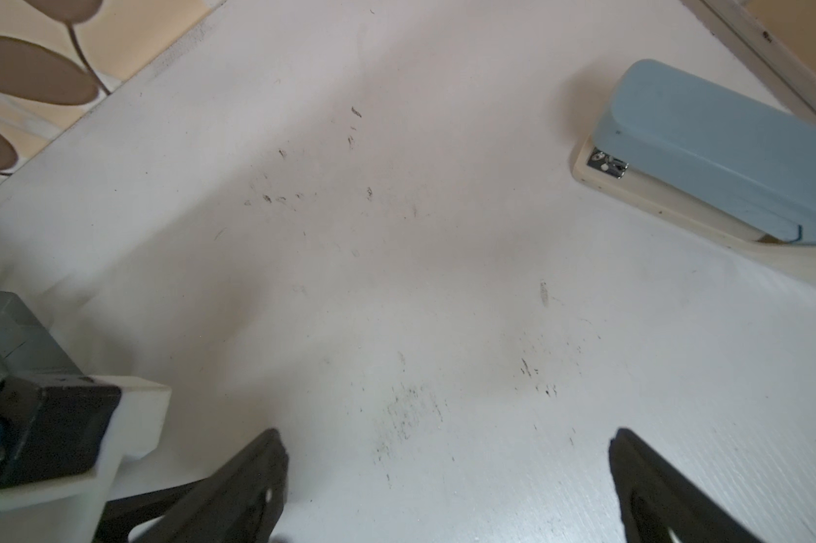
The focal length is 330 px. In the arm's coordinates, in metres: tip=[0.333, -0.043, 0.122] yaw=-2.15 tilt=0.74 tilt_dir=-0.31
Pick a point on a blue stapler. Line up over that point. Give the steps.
Blue stapler: at (715, 161)
Going straight down, the gripper lands at: (490, 398)
Offset right in the image ≈ 0.104 m
Offset up in the image ≈ 0.099 m
Image right, in the arm's axes = (cos(yaw), sin(yaw)) = (cos(-2.15), sin(-2.15)) = (-0.547, -0.837)
Image up, in the arm's axes = (-sin(yaw), cos(yaw)) = (0.837, -0.547)
Move = offset right × image right + offset up × image up = 0.104 × (-0.547, -0.837) + 0.099 × (0.837, -0.547) = (0.026, -0.141) m
Goal = tip + move = (0.333, -0.043) + (0.026, -0.141) = (0.359, -0.184) m
Length of the move = √(0.026² + (-0.141)²) = 0.143 m
Lined up already (within 0.02 m)? 0.143 ≥ 0.02, so no
